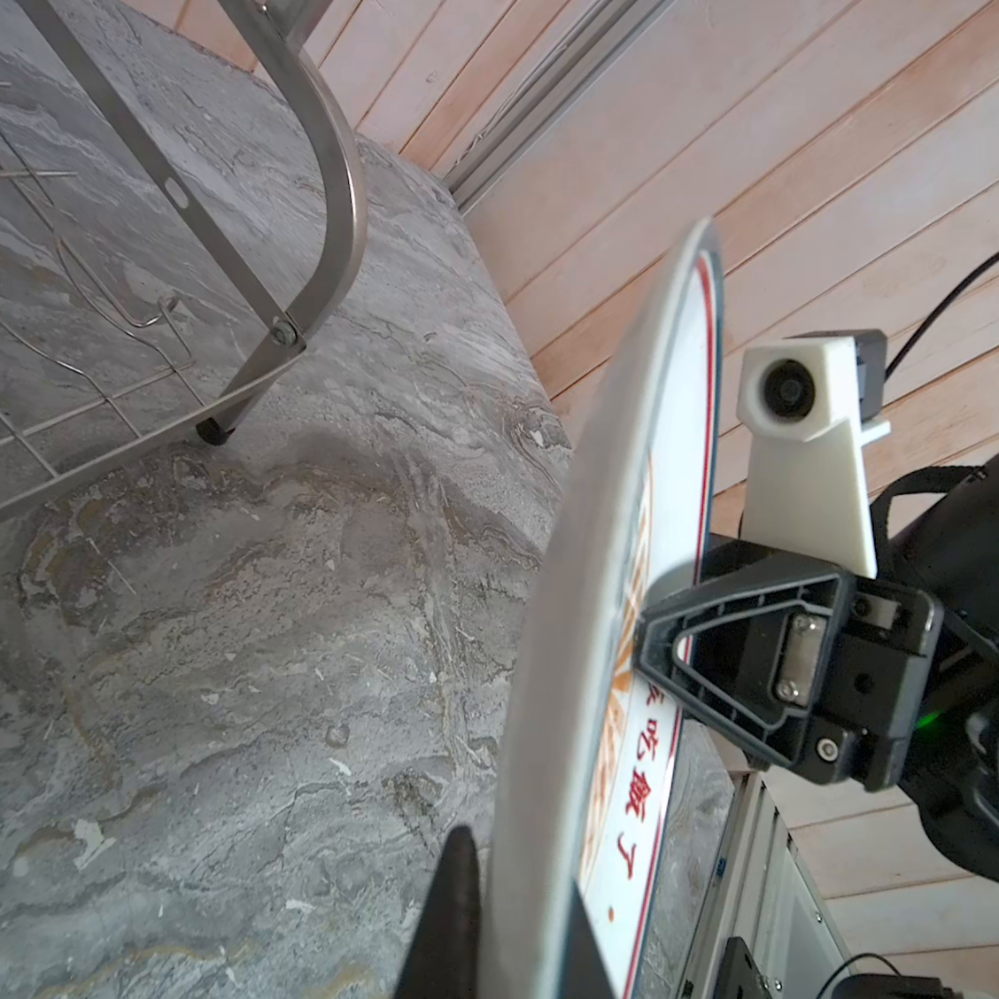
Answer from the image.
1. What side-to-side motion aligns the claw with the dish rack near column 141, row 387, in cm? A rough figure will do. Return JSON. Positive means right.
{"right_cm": -17}
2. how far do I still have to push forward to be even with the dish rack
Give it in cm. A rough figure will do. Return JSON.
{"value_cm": 21}
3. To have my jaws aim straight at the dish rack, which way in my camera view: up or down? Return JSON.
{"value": "up"}
